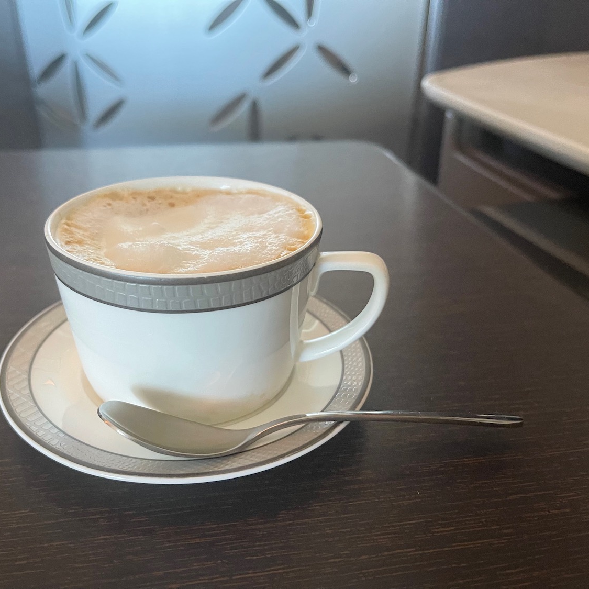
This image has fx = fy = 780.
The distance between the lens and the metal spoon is 265 mm.
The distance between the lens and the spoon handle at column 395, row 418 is 271 mm.
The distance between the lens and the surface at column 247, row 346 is 267 mm.
